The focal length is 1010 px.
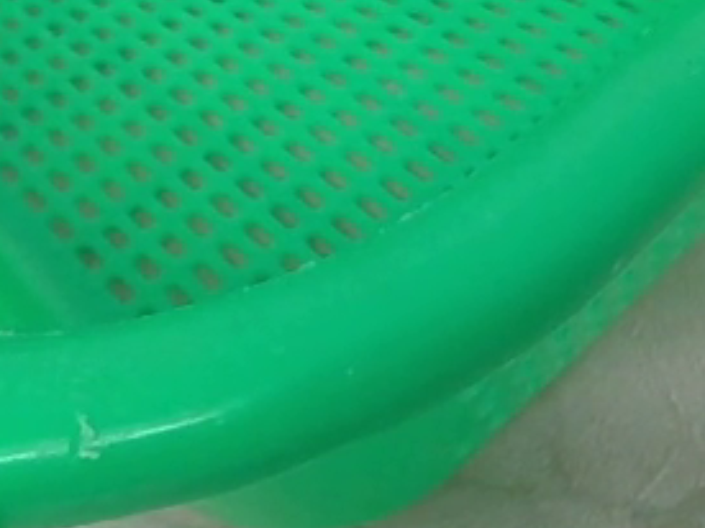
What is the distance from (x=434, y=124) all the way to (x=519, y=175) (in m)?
0.141

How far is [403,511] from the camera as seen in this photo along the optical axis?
16.8 cm

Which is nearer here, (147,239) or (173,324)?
(173,324)

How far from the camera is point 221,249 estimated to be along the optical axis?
0.207 meters

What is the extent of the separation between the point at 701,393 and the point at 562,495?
0.031 m

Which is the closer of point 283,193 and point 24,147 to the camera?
point 283,193

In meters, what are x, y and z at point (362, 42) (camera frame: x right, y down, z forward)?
(0.003, -0.052, 0.238)

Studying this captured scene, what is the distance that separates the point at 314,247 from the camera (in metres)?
0.203

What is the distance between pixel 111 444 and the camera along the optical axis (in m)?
0.071

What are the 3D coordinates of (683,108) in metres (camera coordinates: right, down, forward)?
(0.028, -0.013, 0.082)

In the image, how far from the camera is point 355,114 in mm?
224

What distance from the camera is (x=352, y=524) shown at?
16.6 centimetres

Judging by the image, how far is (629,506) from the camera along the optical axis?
160 mm

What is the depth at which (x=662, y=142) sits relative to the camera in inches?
3.20

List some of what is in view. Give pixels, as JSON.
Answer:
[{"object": "green mesh basket", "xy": [290, 44]}]

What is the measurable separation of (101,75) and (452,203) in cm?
18.4

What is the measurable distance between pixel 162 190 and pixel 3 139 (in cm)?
4.5
